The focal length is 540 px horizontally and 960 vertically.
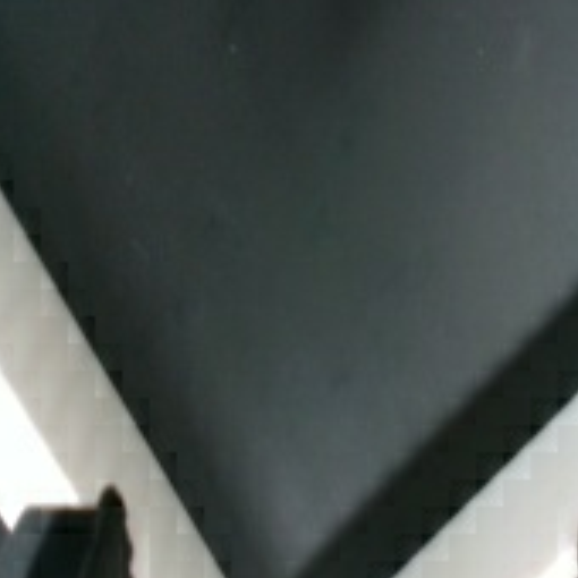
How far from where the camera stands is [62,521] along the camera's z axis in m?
0.080

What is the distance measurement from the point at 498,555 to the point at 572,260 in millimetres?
55

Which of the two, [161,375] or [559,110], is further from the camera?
[161,375]

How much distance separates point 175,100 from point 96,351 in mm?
53

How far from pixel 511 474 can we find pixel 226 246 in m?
0.097

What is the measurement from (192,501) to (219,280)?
0.154 feet

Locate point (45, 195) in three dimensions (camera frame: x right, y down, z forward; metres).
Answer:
(-0.070, -0.015, 0.159)

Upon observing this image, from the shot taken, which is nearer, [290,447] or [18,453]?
[18,453]

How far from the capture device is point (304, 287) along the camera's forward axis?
0.528 feet

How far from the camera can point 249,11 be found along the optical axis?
0.143 metres

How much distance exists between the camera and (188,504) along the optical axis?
0.598ft

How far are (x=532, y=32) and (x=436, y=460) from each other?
0.259ft

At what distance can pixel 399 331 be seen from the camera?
16.2cm

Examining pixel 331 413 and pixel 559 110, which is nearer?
pixel 559 110

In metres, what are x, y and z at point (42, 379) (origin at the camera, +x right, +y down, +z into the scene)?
(-0.069, 0.014, 0.156)

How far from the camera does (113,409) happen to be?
0.171 m

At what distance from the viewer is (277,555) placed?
0.185 m

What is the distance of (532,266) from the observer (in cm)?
15.4

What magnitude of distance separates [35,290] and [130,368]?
3.0 centimetres

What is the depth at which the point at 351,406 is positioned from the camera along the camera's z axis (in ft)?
0.556

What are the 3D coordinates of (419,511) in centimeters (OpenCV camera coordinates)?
(4.3, 4.1, 17.7)
